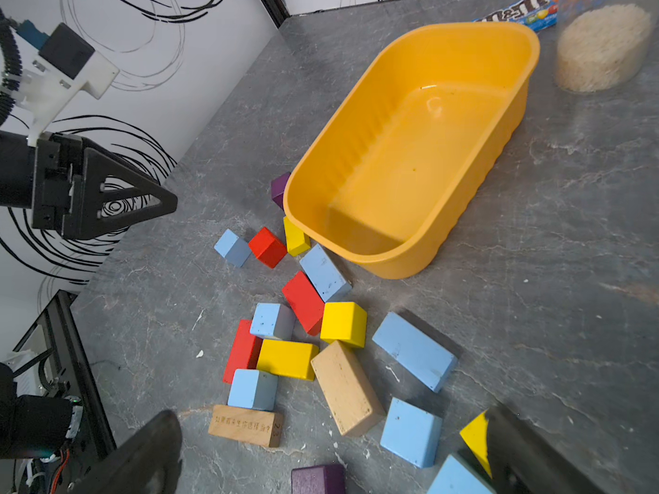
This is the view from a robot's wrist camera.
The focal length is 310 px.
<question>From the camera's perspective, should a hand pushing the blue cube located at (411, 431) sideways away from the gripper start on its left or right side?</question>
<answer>left</answer>
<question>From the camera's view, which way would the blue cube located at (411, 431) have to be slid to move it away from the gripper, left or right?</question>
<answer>right</answer>
